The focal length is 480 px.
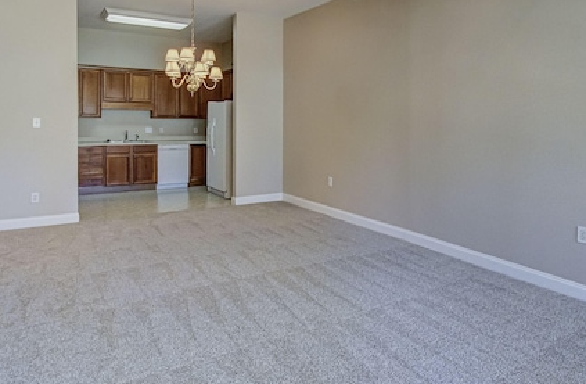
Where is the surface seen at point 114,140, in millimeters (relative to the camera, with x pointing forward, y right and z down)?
(8537, -2988, -867)

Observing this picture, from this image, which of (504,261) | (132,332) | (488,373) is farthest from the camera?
(504,261)

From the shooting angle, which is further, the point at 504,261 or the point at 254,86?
the point at 254,86

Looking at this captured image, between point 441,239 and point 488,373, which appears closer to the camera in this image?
point 488,373

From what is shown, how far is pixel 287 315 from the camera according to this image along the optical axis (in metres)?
3.07

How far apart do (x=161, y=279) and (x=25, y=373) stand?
1.39 meters

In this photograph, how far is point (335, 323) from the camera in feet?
9.59

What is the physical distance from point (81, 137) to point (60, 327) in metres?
6.05

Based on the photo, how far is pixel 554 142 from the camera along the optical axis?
11.0 ft

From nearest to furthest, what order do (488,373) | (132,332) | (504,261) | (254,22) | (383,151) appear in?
(488,373) < (132,332) < (504,261) < (383,151) < (254,22)

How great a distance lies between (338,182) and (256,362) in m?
3.72

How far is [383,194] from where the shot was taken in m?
5.23

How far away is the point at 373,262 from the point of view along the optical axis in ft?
13.6

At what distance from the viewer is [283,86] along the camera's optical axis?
711 centimetres

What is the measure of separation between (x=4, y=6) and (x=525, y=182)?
5397mm

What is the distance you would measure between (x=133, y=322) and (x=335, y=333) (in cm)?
123

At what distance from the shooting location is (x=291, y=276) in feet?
12.5

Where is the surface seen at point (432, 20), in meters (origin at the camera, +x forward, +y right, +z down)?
(4.39, 1.31, -1.61)

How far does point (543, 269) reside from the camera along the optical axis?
3498 millimetres

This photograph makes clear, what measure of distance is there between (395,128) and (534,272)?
208 centimetres

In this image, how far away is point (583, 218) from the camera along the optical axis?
320 centimetres

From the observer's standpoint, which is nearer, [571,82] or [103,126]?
[571,82]

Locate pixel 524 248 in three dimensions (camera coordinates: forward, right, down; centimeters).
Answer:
(363, 184, 45)
